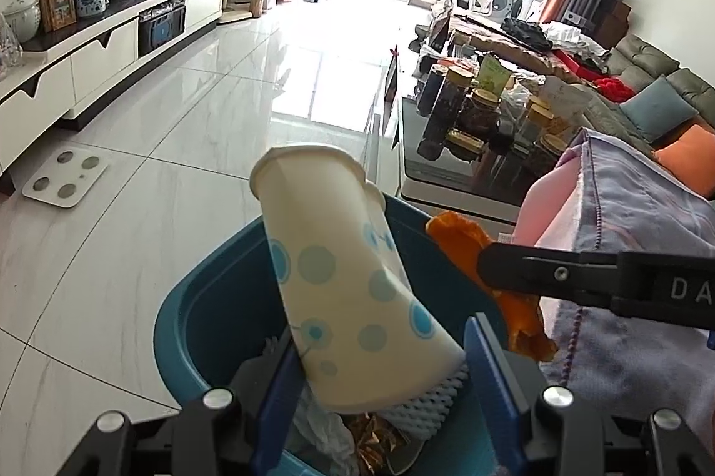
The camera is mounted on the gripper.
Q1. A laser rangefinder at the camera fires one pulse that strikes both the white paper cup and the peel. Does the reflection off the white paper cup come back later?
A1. no

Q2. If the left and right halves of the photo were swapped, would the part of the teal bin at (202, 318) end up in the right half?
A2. yes

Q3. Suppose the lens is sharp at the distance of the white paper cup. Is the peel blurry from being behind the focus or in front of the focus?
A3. behind the focus

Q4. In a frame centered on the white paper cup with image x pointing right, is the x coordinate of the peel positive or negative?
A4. positive

